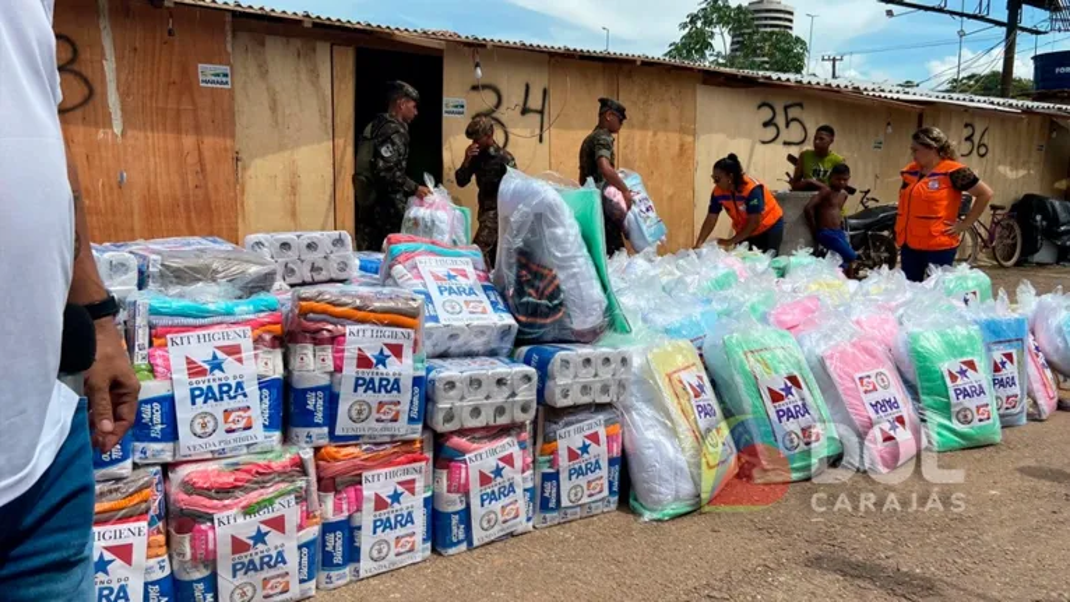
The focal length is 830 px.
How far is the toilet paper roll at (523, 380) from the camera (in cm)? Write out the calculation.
Edges: (524, 364), (524, 396)
True size ≈ 11.6 cm
Size in the image = 396 − 364 = 32 px
Depth = focal length × true size / size in the image = 830 × 11.6 / 32 = 300.9 cm
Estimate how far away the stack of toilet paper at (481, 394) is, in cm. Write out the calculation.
Edges: (426, 396), (536, 391)
True size ≈ 38.8 cm
Size in the image = √((536 − 426)² + (396 − 391)²) = 110 px
Depth = focal length × true size / size in the image = 830 × 38.8 / 110 = 292.8 cm
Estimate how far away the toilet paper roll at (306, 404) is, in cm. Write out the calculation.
Edges: (309, 371), (308, 445)
True size ≈ 24.0 cm
Size in the image = √((309 − 308)² + (445 − 371)²) = 74 px
Depth = focal length × true size / size in the image = 830 × 24.0 / 74 = 269.2 cm
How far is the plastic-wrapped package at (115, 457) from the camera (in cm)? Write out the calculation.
Edges: (127, 432), (127, 476)
True size ≈ 12.6 cm
Size in the image = 476 − 432 = 44 px
Depth = focal length × true size / size in the image = 830 × 12.6 / 44 = 237.7 cm
